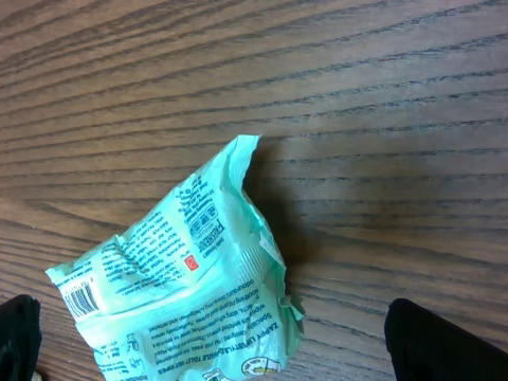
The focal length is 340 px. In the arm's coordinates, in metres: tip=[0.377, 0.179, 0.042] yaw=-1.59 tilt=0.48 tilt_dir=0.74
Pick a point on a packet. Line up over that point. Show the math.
Packet: pixel (182, 275)
Going straight down, the gripper lands at: (236, 295)
Offset right in the picture: about -0.022 m
Offset up in the picture: about 0.002 m
Picture right, in the arm's axes = (cos(yaw), sin(yaw)) = (cos(-1.59), sin(-1.59)) = (-0.019, -1.000)
Picture up, in the arm's axes = (-sin(yaw), cos(yaw)) = (1.000, -0.019)
Move = offset right * picture right + offset up * picture up = -0.022 * (-0.019, -1.000) + 0.002 * (1.000, -0.019) = (0.002, 0.022) m
New position = tip + move = (0.377, 0.179) + (0.002, 0.022) = (0.379, 0.201) m
Length of the move = sqrt(0.002^2 + 0.022^2) = 0.022 m
Lined up before moving (within 0.02 m)? 0.022 >= 0.02, so no
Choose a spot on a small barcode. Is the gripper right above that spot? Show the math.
Small barcode: pixel (78, 300)
Going straight down, the gripper lands at: (236, 295)
Offset right in the picture: about -0.070 m
Offset up in the picture: about -0.015 m
Picture right, in the arm's axes = (cos(yaw), sin(yaw)) = (cos(-1.59), sin(-1.59)) = (-0.019, -1.000)
Picture up, in the arm's axes = (-sin(yaw), cos(yaw)) = (1.000, -0.019)
Move = offset right * picture right + offset up * picture up = -0.070 * (-0.019, -1.000) + (-0.015) * (1.000, -0.019) = (-0.014, 0.070) m
New position = tip + move = (0.377, 0.179) + (-0.014, 0.070) = (0.363, 0.249) m
Length of the move = sqrt((-0.014)^2 + 0.070^2) = 0.071 m
Lined up (within 0.02 m)? 0.071 >= 0.02, so no
